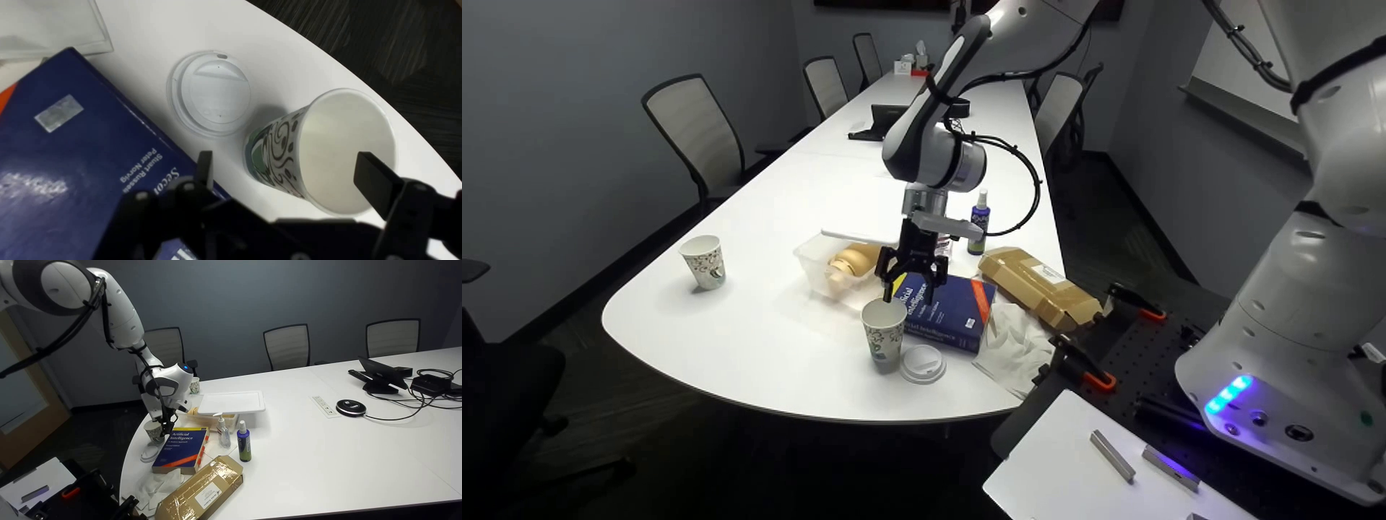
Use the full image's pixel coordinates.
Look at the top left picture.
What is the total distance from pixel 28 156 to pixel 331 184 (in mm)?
218

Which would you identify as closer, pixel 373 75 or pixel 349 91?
pixel 349 91

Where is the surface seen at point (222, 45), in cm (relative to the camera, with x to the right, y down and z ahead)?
(-1.1, -8.7, 27.0)

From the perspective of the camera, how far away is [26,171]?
6.20 inches

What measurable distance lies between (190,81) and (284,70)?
0.117 meters

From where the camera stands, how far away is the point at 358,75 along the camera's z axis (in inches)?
57.82

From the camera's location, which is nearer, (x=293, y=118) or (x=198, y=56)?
(x=293, y=118)

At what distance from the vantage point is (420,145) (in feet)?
1.221

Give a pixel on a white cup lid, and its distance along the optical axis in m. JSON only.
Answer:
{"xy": [216, 93], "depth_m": 0.250}

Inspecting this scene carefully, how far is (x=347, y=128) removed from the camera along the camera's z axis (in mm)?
205

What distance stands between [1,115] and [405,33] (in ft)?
6.579

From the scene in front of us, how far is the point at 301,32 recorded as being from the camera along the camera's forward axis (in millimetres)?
1341

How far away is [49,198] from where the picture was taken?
16.0cm

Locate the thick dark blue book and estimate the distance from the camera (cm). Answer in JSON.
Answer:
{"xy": [71, 155], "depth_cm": 16.7}

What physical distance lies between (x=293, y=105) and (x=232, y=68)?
0.284ft

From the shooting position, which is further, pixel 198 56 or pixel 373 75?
pixel 373 75

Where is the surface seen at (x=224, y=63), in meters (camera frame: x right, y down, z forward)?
(-0.009, -0.065, 0.255)

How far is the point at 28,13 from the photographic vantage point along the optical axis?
0.651 feet

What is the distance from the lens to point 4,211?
0.496ft
